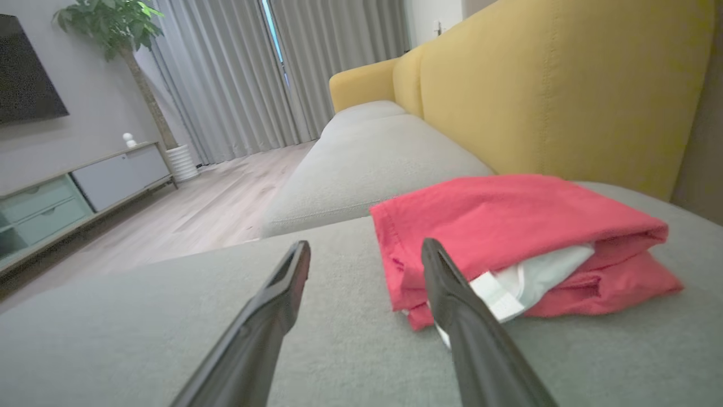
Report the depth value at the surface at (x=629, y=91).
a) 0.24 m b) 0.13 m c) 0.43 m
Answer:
c) 0.43 m
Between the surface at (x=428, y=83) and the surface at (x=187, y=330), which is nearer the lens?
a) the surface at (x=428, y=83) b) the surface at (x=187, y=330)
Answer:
b) the surface at (x=187, y=330)
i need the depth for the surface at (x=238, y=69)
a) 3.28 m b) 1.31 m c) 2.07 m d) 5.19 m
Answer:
a) 3.28 m
